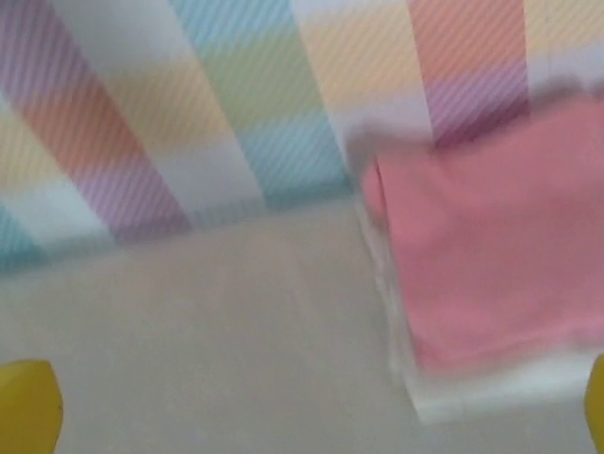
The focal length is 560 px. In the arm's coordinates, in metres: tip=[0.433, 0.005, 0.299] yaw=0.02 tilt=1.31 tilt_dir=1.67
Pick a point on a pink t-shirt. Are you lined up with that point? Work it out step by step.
Pink t-shirt: at (559, 224)
Going straight down, the gripper lands: below the image
Error right in the image ≈ 0.108 m
Error up in the image ≈ 0.220 m
Image right, in the arm's axes = (cos(yaw), sin(yaw)) = (cos(0.02), sin(0.02)) = (1.000, 0.020)
Image up, in the arm's axes = (-sin(yaw), cos(yaw)) = (-0.020, 1.000)
Move = error right * image right + error up * image up = 0.108 * (1.000, 0.020) + 0.220 * (-0.020, 1.000) = (0.104, 0.222) m
Goal = tip + move = (0.433, 0.005) + (0.104, 0.222) = (0.537, 0.227) m
Length of the move = sqrt(0.104^2 + 0.222^2) = 0.245 m
Lined up (within 0.02 m)? 0.245 >= 0.02, so no
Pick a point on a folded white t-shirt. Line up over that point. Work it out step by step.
Folded white t-shirt: at (531, 389)
Going straight down, the gripper lands: below the image
Error right in the image ≈ 0.062 m
Error up in the image ≈ 0.126 m
Image right, in the arm's axes = (cos(yaw), sin(yaw)) = (cos(0.02), sin(0.02)) = (1.000, 0.020)
Image up, in the arm's axes = (-sin(yaw), cos(yaw)) = (-0.020, 1.000)
Move = error right * image right + error up * image up = 0.062 * (1.000, 0.020) + 0.126 * (-0.020, 1.000) = (0.059, 0.127) m
Goal = tip + move = (0.433, 0.005) + (0.059, 0.127) = (0.492, 0.132) m
Length of the move = sqrt(0.059^2 + 0.127^2) = 0.140 m
Lined up already (within 0.02 m)? 0.140 >= 0.02, so no
